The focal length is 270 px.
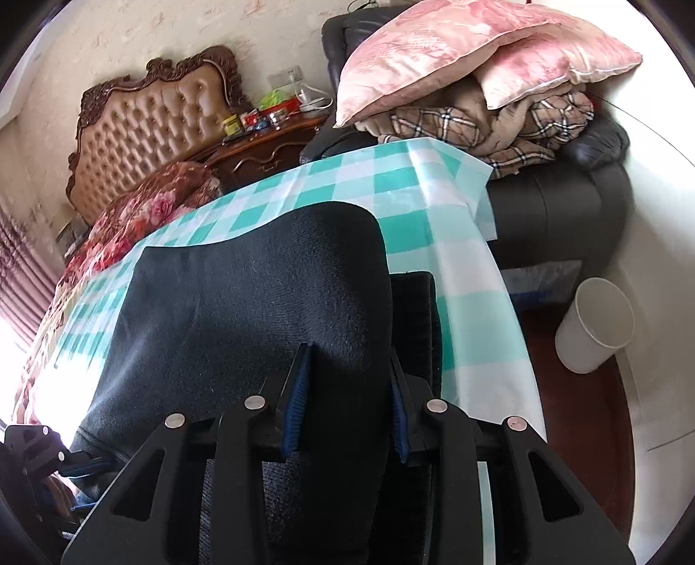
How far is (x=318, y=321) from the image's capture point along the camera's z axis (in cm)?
13.2

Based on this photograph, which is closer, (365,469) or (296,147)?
(365,469)

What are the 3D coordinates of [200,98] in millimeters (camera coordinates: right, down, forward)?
(-798, -1012, 982)

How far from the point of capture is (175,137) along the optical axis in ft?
3.745

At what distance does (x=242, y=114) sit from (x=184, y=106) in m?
0.383

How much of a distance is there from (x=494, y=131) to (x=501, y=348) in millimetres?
519

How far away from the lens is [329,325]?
0.126m

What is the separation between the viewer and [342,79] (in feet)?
1.606

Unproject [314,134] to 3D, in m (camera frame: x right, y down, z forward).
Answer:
(-0.135, -0.590, 0.892)

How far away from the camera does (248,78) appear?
0.991 meters

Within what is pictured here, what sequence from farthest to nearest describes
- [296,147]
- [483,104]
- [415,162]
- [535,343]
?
[296,147], [535,343], [483,104], [415,162]

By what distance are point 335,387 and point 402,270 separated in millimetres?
128

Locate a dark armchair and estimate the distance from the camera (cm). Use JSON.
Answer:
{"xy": [555, 217], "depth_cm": 44.2}

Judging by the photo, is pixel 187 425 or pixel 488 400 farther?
pixel 488 400

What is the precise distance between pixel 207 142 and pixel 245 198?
1.182 m

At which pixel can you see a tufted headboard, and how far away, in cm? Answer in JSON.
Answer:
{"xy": [147, 130], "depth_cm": 106.5}

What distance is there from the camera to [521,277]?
0.583 metres

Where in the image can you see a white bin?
(595, 326)

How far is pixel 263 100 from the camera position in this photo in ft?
3.438

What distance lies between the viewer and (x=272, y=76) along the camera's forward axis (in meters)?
0.998
